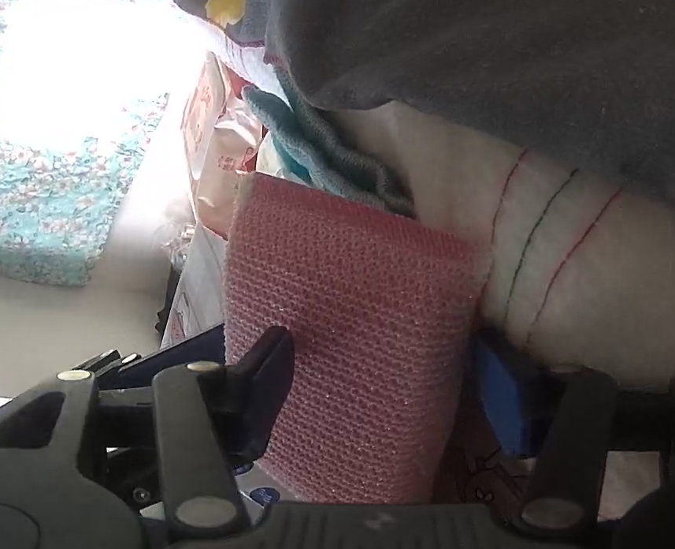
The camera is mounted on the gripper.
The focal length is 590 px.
camera to the surface at <101, 218> distance pls
Use feet. No need to be exact. Return JSON.
=> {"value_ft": 7}
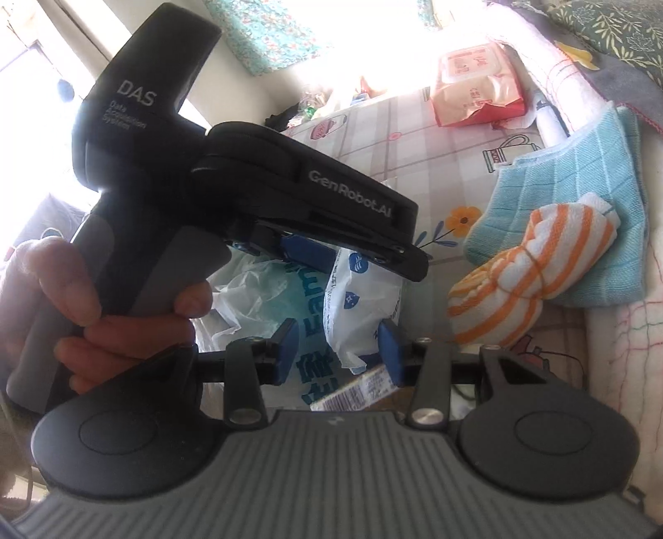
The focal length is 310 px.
camera to the surface at <436, 97> distance pls
Use feet. No need to be exact. Return JSON.
=> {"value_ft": 1}
